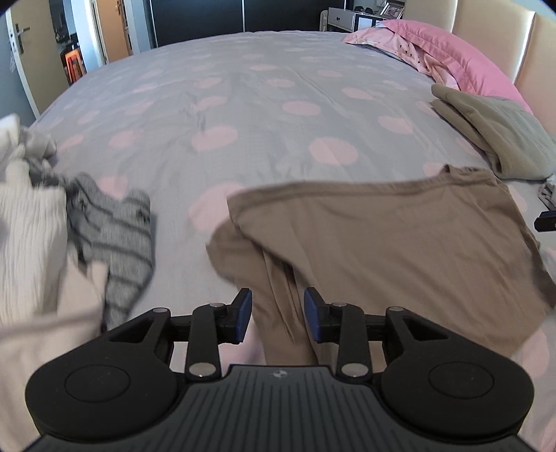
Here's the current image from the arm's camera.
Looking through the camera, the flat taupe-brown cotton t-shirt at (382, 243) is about 24.3 cm away.
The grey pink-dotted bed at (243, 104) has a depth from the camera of 44.6 cm.
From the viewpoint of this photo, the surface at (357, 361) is 6.2 cm away.
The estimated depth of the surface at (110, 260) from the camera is 20.3 cm.
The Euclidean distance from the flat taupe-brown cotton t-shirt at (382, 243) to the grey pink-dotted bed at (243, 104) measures 36.6 cm.
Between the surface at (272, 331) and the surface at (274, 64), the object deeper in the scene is the surface at (274, 64).
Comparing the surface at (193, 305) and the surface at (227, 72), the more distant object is the surface at (227, 72).
